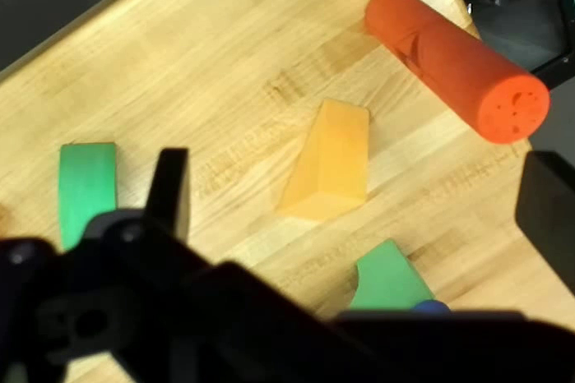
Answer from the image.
Edge to edge, how wide is the red cylinder? Give it in centimetres. Digits only. 3.5
Let me know the depth of the red cylinder. Give it in centimetres. Digits only. 28.1
